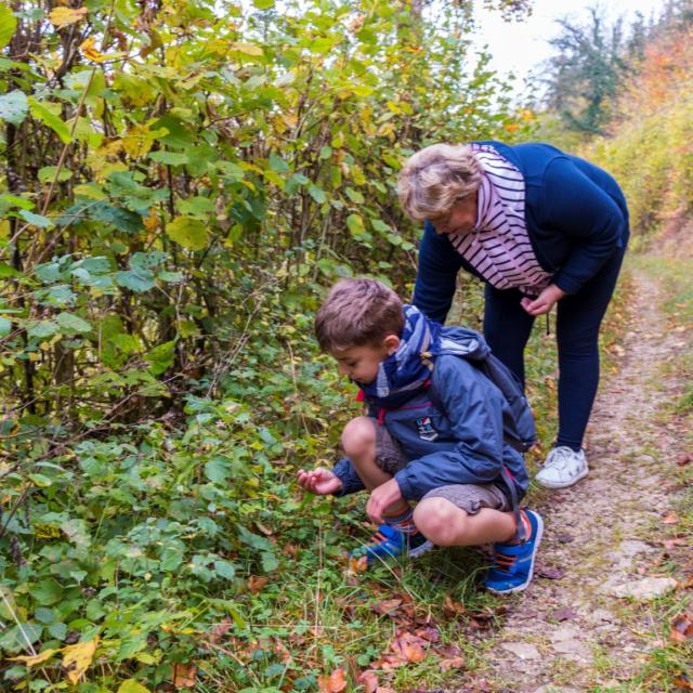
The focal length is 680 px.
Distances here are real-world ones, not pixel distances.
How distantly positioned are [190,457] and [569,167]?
1740 mm

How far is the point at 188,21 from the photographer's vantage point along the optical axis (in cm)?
273

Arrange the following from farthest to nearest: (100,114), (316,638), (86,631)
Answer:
(100,114) > (316,638) > (86,631)

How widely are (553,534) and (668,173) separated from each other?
1474 centimetres

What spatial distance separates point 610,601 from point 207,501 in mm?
1360

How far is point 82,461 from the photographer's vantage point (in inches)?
82.1

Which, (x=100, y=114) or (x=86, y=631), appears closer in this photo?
(x=86, y=631)

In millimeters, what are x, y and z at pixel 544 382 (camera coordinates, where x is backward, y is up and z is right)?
(-4426, -235, 1279)

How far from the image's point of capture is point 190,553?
2.17m

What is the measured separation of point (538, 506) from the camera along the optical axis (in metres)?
2.96

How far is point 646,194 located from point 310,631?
658 inches

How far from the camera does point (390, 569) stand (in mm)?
2383

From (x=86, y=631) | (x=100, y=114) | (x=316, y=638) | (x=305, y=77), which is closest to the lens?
(x=86, y=631)

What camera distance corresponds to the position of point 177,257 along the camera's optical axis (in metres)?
3.16

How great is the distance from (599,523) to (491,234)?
1261 millimetres

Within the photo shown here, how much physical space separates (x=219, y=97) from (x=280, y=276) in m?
0.98

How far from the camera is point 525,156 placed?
8.61 feet

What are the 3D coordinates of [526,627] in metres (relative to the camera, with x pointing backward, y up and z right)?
(-2.20, -0.90, 0.58)

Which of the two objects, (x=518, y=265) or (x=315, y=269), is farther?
(x=315, y=269)

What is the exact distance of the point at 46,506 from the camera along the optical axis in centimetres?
213

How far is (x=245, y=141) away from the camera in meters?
2.95

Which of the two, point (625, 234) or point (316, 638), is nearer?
point (316, 638)

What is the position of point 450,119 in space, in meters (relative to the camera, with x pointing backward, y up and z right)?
(-5.32, 1.77, 0.81)
